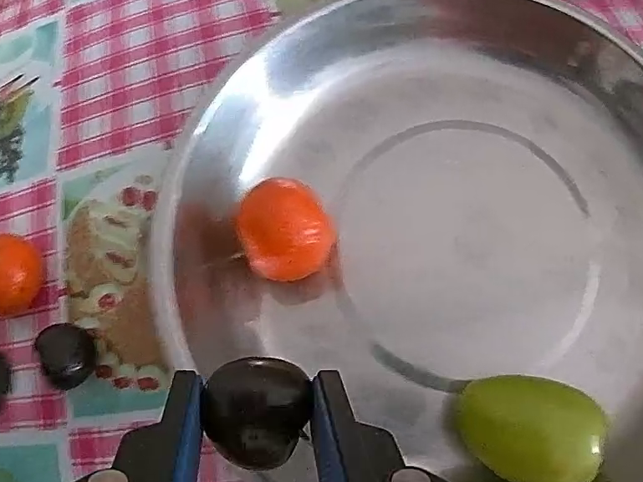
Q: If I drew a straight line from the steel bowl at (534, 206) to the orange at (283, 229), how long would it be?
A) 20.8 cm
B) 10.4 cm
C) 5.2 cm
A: B
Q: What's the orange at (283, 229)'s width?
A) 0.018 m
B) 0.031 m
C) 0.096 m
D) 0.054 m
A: B
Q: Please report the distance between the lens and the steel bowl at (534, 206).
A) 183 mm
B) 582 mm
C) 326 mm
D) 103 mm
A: A
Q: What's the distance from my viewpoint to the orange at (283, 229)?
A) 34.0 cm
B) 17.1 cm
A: B
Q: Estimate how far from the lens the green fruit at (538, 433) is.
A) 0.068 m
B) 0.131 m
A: B
